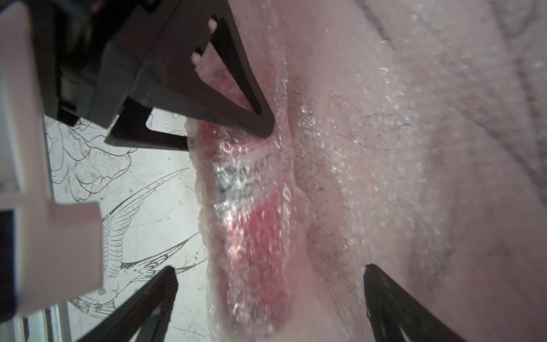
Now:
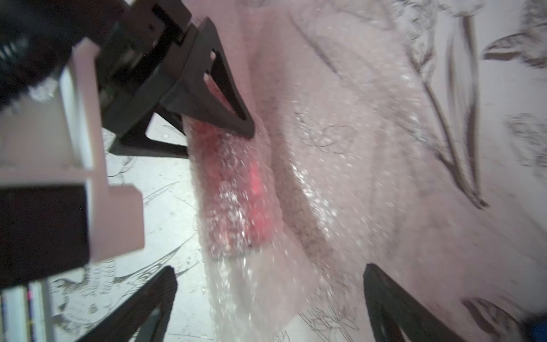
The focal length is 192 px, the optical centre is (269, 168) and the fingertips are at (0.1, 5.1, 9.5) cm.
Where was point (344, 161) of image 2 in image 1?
[388, 158]
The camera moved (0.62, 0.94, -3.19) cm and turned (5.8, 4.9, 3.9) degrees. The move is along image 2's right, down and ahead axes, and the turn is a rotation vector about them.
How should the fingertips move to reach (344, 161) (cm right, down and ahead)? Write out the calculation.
Match in image 1: (388, 158)
Lens distortion: small
With the camera's turn undone = (388, 158) rotated by (-5.8, -4.9, -3.9) degrees = (366, 170)
Shift in x = 366 - 344 = 22 px
Pixels from centre = 366 - 269 = 97 px
Depth = (focal length × move right - pixels from centre × move ahead) / shift = (192 × 0.62 - 97 × (-3.19)) / 22 = (119.04 - (-309.43)) / 22 = 428.47 / 22 = 19.5 cm
Right of the camera = (x - centre x) × depth / focal length = (344 - 269) × 19.5 / 192 = 7.6 cm
Down from the camera = (y - centre y) × depth / focal length = (161 - 168) × 19.5 / 192 = -0.7 cm
Offset = (right, down, depth) - fingertips = (7.6, -0.7, 19.5) - (0.1, 5.1, 9.5) = (7.5, -5.8, 10.0) cm
Between the fingers? no
